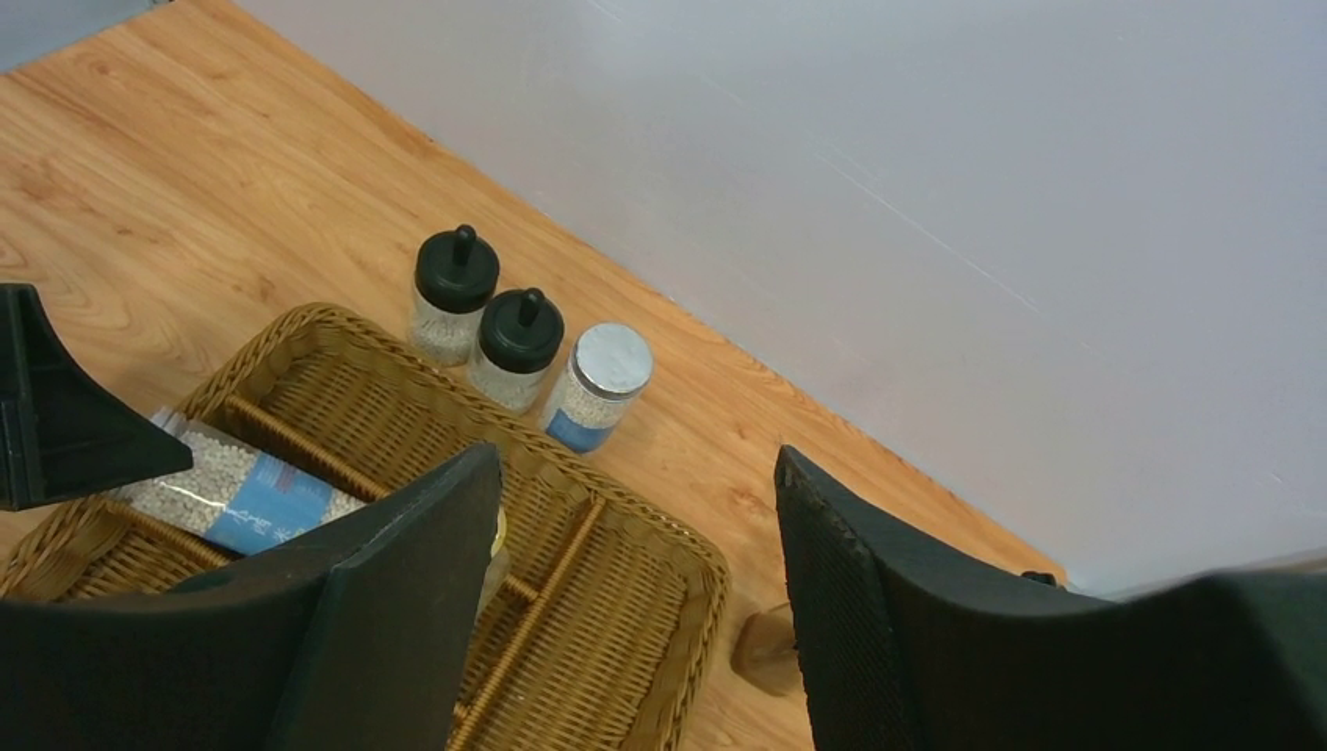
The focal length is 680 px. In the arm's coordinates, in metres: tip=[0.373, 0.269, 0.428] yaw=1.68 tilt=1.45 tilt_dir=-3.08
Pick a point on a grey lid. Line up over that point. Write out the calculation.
Grey lid: at (615, 360)
Going straight down, the gripper lands at: (448, 694)
Error right in the image ~ 0.067 m
Error up in the image ~ 0.196 m
Image right, in the arm's axes = (cos(yaw), sin(yaw)) = (cos(1.68), sin(1.68)) = (-0.109, 0.994)
Image up, in the arm's axes = (-sin(yaw), cos(yaw)) = (-0.994, -0.109)
Move = error right * image right + error up * image up = 0.067 * (-0.109, 0.994) + 0.196 * (-0.994, -0.109) = (-0.202, 0.045) m
Goal = tip + move = (0.373, 0.269) + (-0.202, 0.045) = (0.171, 0.314) m
Length of the move = sqrt((-0.202)**2 + 0.045**2) = 0.207 m
Lined up already (within 0.02 m)? 0.207 >= 0.02, so no
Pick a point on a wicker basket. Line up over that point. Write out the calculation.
Wicker basket: at (592, 642)
Going straight down, the gripper lands at: (448, 694)
Error right in the image ~ 0.100 m
Error up in the image ~ 0.040 m
Image right, in the arm's axes = (cos(yaw), sin(yaw)) = (cos(1.68), sin(1.68)) = (-0.109, 0.994)
Image up, in the arm's axes = (-sin(yaw), cos(yaw)) = (-0.994, -0.109)
Move = error right * image right + error up * image up = 0.100 * (-0.109, 0.994) + 0.040 * (-0.994, -0.109) = (-0.051, 0.095) m
Goal = tip + move = (0.373, 0.269) + (-0.051, 0.095) = (0.322, 0.364) m
Length of the move = sqrt((-0.051)**2 + 0.095**2) = 0.108 m
Lined up already (within 0.02 m)? 0.108 >= 0.02, so no
